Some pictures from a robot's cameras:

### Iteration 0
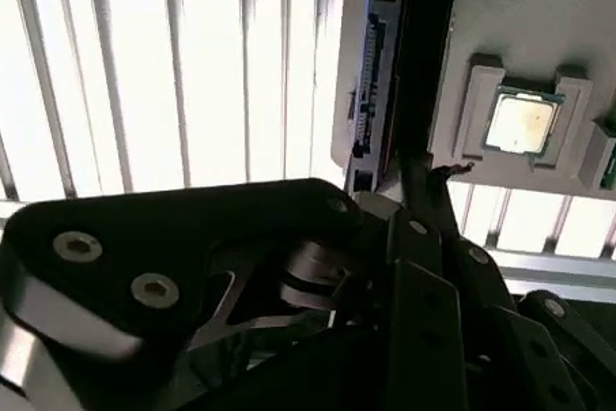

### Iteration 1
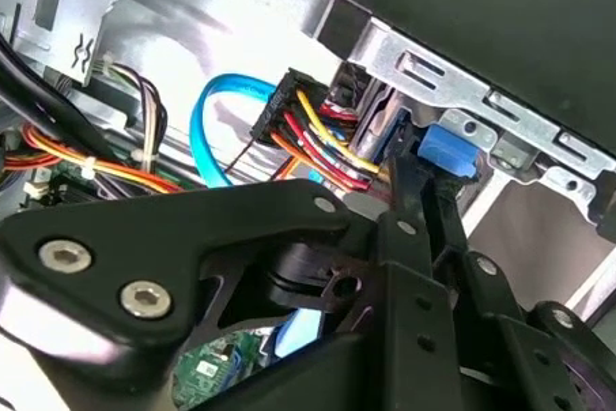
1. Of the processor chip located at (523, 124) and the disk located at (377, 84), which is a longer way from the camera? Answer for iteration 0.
Looks like the processor chip.
